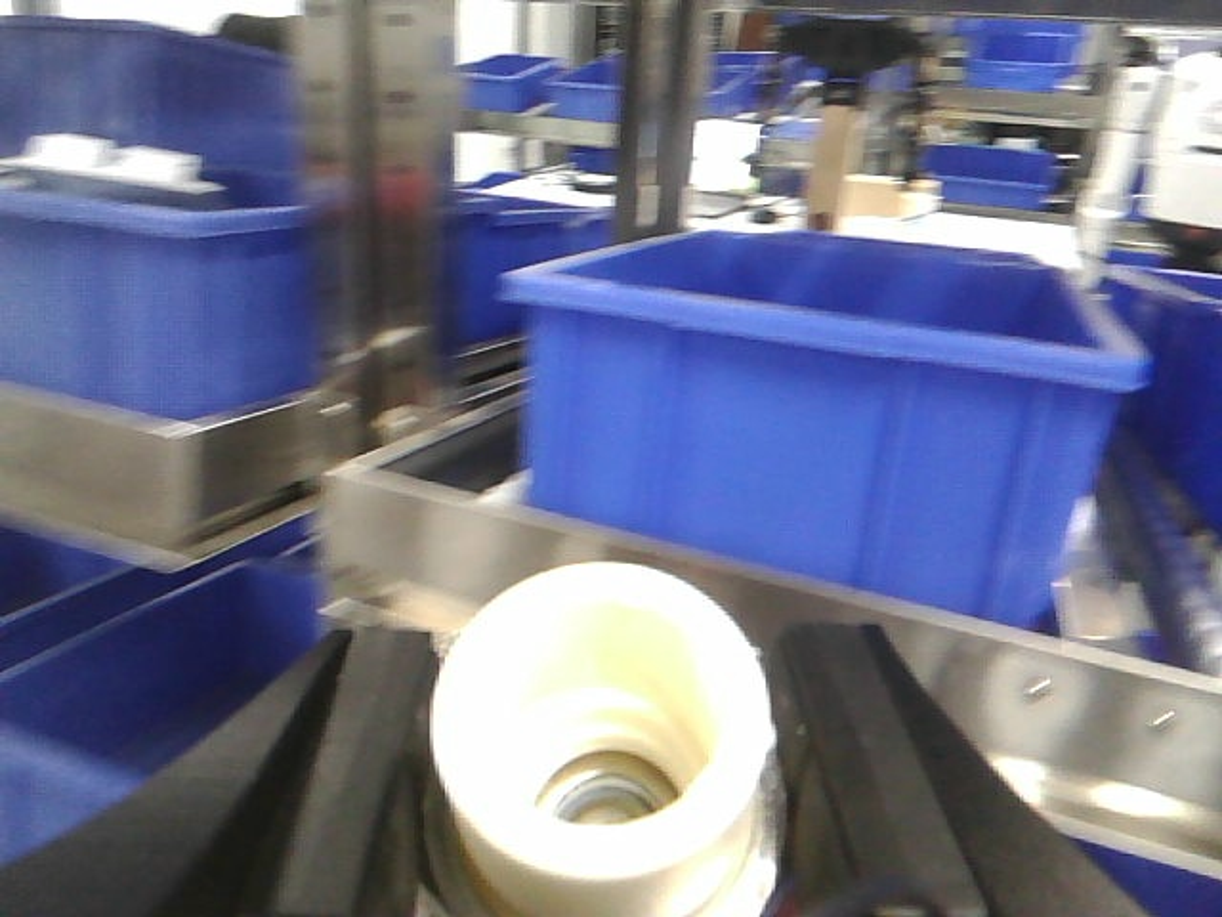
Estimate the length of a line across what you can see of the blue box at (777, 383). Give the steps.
True size ≈ 32.1 cm
Edge pixels: (530, 324), (1096, 459)
Size in the image = sqrt((1096 - 530)^2 + (459 - 324)^2) = 582 px
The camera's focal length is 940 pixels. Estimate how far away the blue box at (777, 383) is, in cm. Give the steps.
Distance from the camera = focal length * true size / size in the image = 940 * 32.1 / 582 = 51.8 cm
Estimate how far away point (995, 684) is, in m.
0.51
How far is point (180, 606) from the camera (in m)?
1.15
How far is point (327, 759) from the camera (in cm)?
9.3
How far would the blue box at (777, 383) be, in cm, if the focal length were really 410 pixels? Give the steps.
Distance from the camera = focal length * true size / size in the image = 410 * 32.1 / 582 = 22.6 cm
